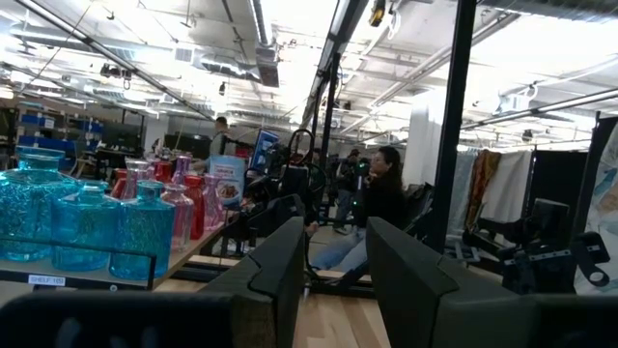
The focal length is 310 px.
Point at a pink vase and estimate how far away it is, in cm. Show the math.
Pixel: (213, 206)
Opposite edges: (212, 175), (214, 229)
Size in pixels = sqrt((214 - 212)**2 + (229 - 175)**2) = 54 px
Actual size ~ 11.3 cm
Distance from the camera = focal length * actual size / size in pixels = 310 * 11.3 / 54 = 64.9 cm
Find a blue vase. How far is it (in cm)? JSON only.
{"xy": [147, 214], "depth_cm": 34.5}
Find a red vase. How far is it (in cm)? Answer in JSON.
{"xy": [194, 182], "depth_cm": 56.4}
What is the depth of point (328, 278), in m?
0.82
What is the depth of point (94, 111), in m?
4.15
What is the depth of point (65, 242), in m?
0.34
